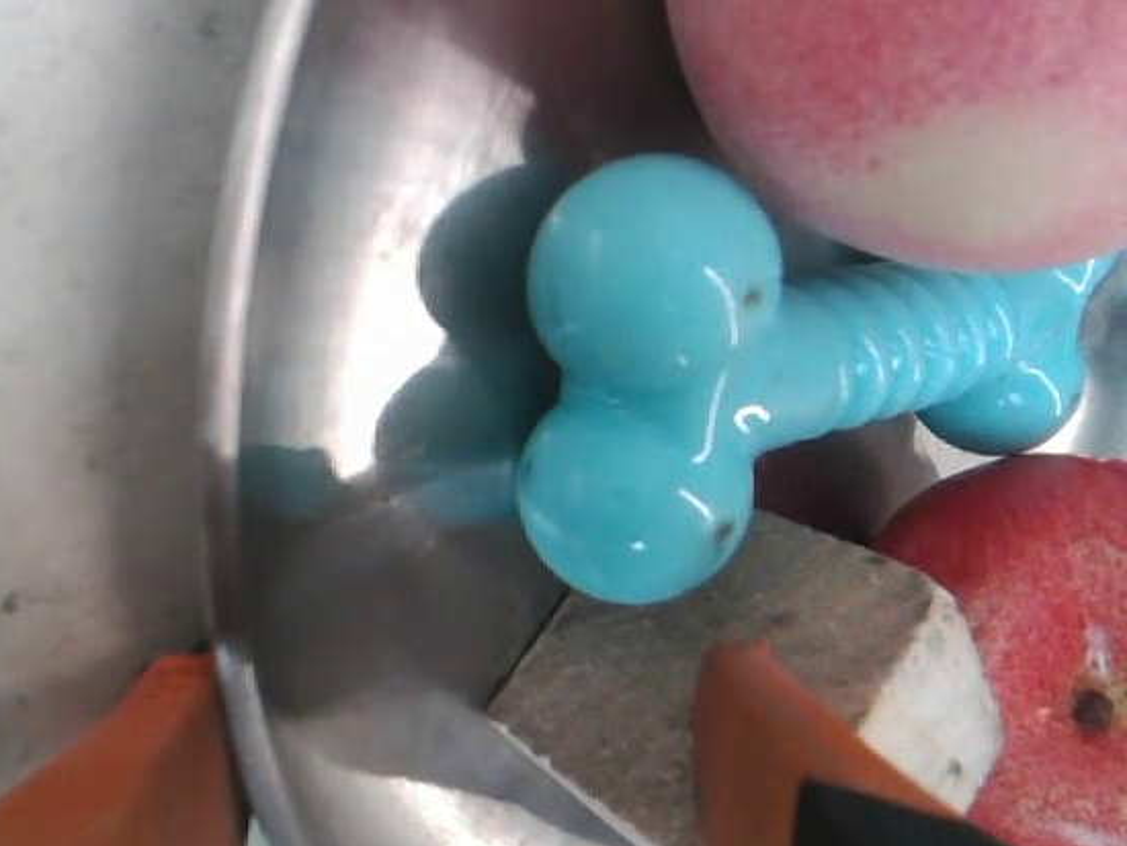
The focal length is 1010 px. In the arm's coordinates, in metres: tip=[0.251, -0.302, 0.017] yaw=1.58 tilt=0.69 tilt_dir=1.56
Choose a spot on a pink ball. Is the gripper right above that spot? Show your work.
Pink ball: pixel (933, 132)
Going straight down, the gripper lands at: (411, 664)
Offset right in the picture: about 0.034 m
Offset up in the picture: about 0.066 m
Picture right, in the arm's axes = (cos(yaw), sin(yaw)) = (cos(1.58), sin(1.58)) = (-0.009, 1.000)
Picture up, in the arm's axes = (-sin(yaw), cos(yaw)) = (-1.000, -0.009)
Move = offset right * picture right + offset up * picture up = 0.034 * (-0.009, 1.000) + 0.066 * (-1.000, -0.009) = (-0.066, 0.033) m
New position = tip + move = (0.251, -0.302) + (-0.066, 0.033) = (0.185, -0.269) m
Length of the move = sqrt((-0.066)^2 + 0.033^2) = 0.074 m
Lined up (within 0.02 m)? 0.074 >= 0.02, so no
